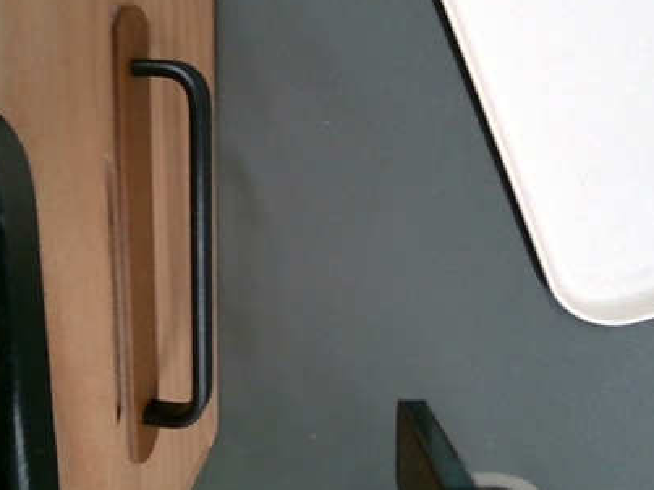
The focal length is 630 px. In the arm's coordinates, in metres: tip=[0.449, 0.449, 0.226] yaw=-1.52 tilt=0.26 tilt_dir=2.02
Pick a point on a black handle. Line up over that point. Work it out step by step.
Black handle: at (164, 413)
Going straight down, the gripper lands at: (326, 197)
Error right in the picture ≈ -0.059 m
Error up in the picture ≈ -0.076 m
Picture right, in the arm's axes = (cos(yaw), sin(yaw)) = (cos(-1.52), sin(-1.52)) = (0.051, -0.999)
Picture up, in the arm's axes = (-sin(yaw), cos(yaw)) = (0.999, 0.051)
Move = error right × picture right + error up × picture up = -0.059 × (0.051, -0.999) + (-0.076) × (0.999, 0.051) = (-0.079, 0.055) m
New position = tip + move = (0.449, 0.449) + (-0.079, 0.055) = (0.370, 0.504) m
Length of the move = √((-0.079)² + 0.055²) = 0.096 m
Lined up already (within 0.02 m)? 0.096 ≥ 0.02, so no
